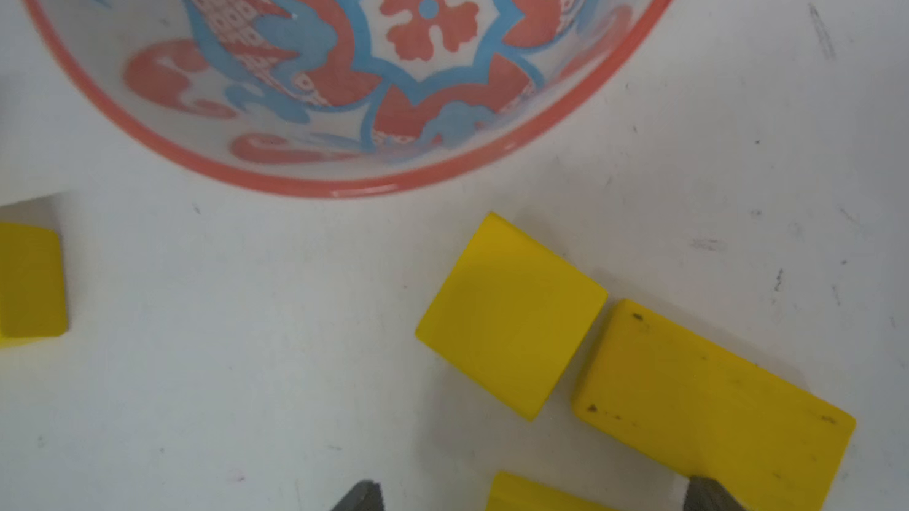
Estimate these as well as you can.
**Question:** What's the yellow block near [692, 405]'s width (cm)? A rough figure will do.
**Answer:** around 3 centimeters

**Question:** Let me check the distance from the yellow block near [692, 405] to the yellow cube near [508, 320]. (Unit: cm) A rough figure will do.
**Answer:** around 5 centimeters

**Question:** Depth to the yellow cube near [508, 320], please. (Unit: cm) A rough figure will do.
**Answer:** around 9 centimeters

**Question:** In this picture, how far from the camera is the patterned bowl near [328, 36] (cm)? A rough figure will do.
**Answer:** around 11 centimeters

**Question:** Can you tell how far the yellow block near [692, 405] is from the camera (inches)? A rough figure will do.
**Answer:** around 4 inches

